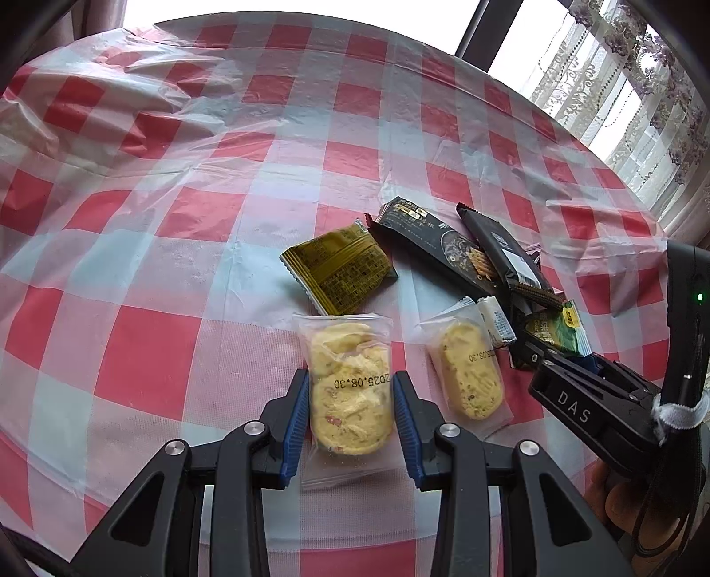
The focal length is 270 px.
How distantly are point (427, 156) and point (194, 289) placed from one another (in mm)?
278

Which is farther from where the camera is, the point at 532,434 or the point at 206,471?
the point at 532,434

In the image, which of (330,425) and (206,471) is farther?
(330,425)

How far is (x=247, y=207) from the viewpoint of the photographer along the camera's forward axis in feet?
0.596

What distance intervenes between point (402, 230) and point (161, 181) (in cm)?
20.6

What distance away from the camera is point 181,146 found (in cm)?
20.7

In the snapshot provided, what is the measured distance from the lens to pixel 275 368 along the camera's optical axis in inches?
5.05

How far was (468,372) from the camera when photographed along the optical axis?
0.138 metres

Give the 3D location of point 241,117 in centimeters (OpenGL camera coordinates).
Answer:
(-12.3, 21.4, -23.9)

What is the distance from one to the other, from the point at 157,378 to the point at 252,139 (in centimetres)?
24.4

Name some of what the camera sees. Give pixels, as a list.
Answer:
- clear biscuit pack (348,386)

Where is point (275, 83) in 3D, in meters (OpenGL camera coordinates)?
(-0.093, 0.278, -0.248)

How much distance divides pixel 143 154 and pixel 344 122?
8.85 inches

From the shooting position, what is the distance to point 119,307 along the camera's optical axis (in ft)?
0.383

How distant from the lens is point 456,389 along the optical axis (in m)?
0.133

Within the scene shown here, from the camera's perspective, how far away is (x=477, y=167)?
11.44 inches

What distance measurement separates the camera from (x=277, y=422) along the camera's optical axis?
0.080 m

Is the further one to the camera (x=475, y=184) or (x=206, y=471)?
(x=475, y=184)
